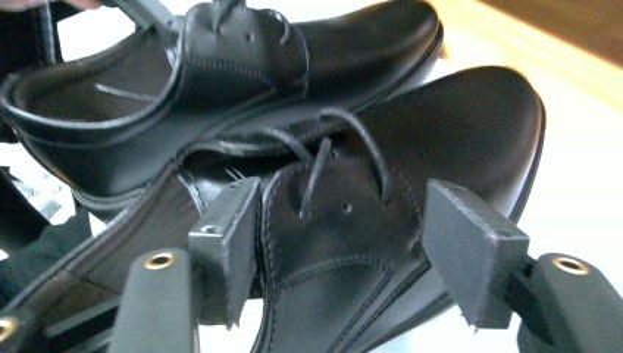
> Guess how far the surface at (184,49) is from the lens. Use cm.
Looks like 14.8 cm.
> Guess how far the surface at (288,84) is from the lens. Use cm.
Looks like 17.5 cm.
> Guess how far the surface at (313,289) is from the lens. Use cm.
Looks like 10.8 cm.
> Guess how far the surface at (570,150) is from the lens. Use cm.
Looks like 19.6 cm.
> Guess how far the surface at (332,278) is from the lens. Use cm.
Looks like 11.0 cm.
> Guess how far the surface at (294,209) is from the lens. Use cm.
Looks like 10.5 cm.
